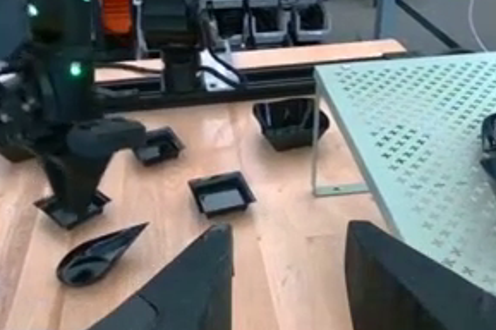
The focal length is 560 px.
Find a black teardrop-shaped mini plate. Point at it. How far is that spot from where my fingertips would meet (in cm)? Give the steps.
Where the fingertips would meet: at (283, 242), depth ~ 10.9 cm
Black teardrop-shaped mini plate: at (93, 258), depth ~ 52.6 cm
Ahead = object depth - fingertip depth = 52.6 - 10.9 = 41.7 cm
Right of the fingertips ~ -14.0 cm
Down from the fingertips ~ 8.6 cm
Distance = sqrt(ahead**2 + right**2 + down**2) = sqrt(41.7**2 + (-14.0)**2 + 8.6**2) = 44.8 cm
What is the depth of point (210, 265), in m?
0.08
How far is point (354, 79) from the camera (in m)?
0.51
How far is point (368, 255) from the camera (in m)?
0.09
